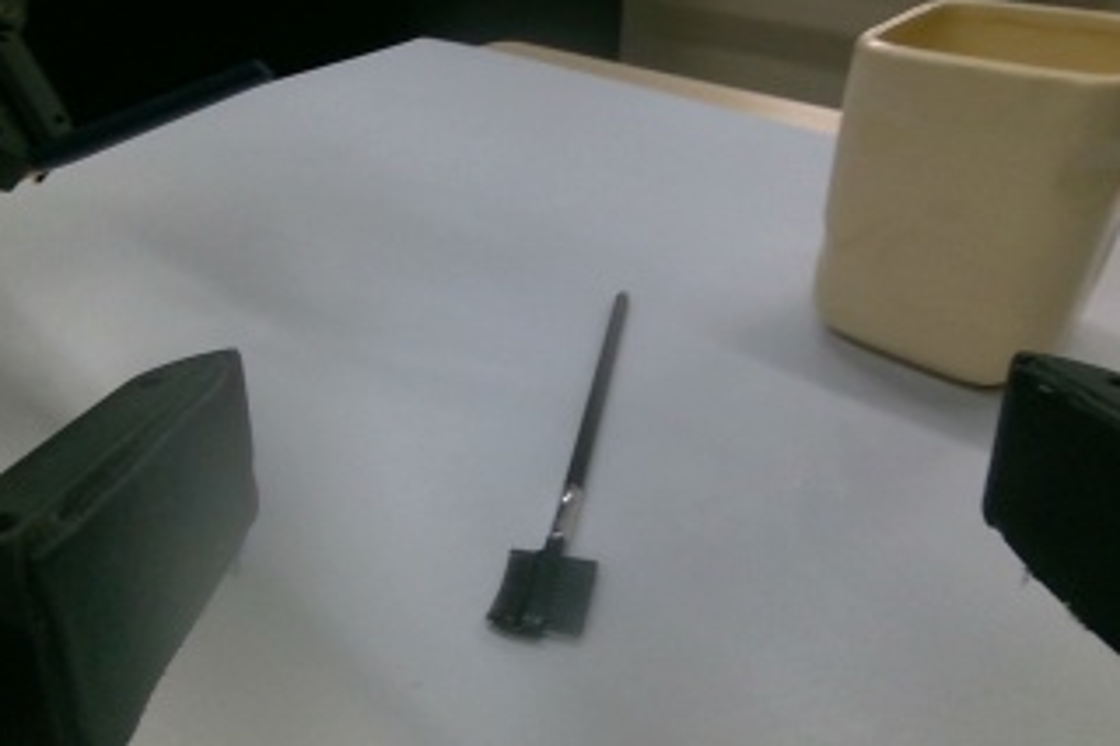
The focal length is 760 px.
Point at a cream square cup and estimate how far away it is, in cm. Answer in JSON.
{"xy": [1009, 96], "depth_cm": 21.0}
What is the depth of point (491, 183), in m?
0.43
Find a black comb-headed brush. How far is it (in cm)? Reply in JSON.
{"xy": [540, 604], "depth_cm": 19.8}
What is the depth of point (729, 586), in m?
0.20
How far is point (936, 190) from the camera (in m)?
0.23
